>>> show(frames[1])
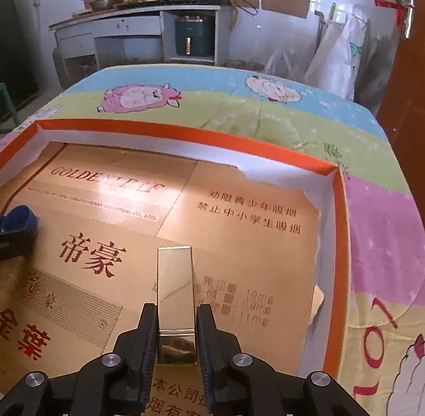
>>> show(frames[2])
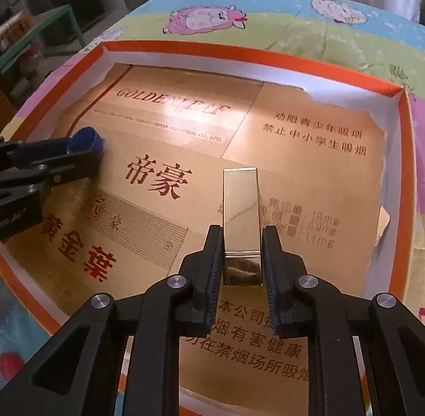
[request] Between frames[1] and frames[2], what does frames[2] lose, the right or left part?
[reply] right
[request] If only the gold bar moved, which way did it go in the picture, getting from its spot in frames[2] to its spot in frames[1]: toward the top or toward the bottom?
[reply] toward the bottom
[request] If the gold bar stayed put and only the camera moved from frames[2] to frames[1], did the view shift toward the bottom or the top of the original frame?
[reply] the top
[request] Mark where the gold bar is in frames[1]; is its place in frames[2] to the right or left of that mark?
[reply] right
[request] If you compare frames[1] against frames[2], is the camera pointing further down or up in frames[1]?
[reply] up
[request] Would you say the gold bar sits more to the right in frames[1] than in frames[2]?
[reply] no
